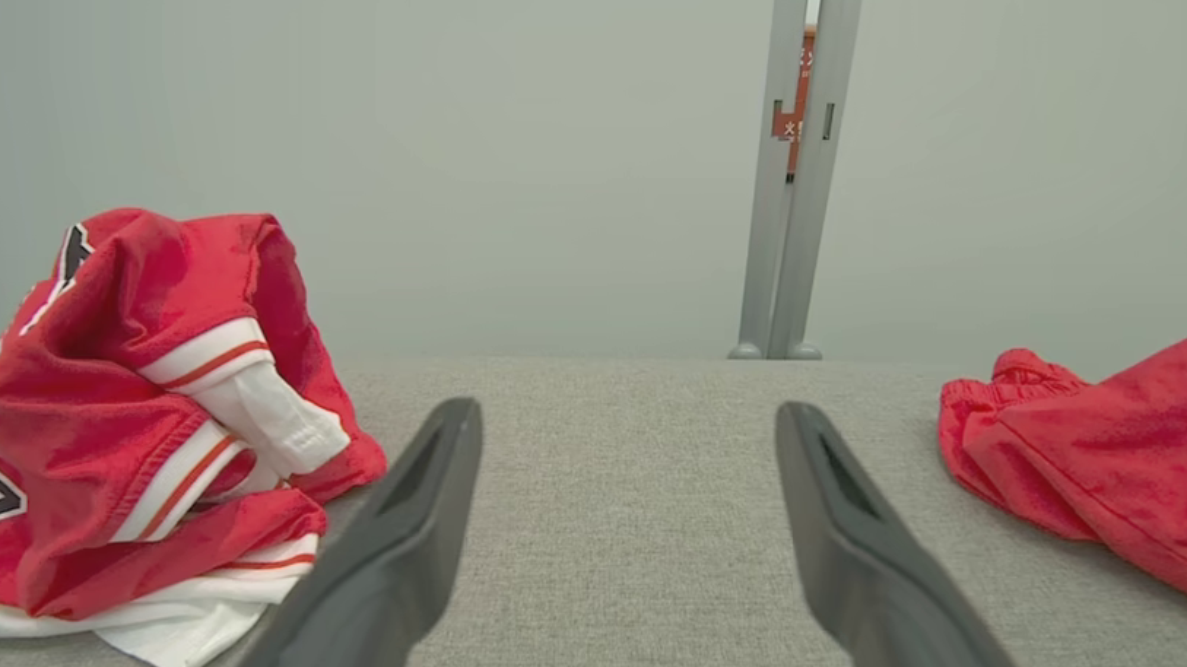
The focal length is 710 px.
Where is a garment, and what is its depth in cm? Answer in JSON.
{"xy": [168, 440], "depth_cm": 25.1}
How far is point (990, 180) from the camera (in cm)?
73.7
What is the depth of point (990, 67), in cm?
68.6
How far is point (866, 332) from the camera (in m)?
0.814
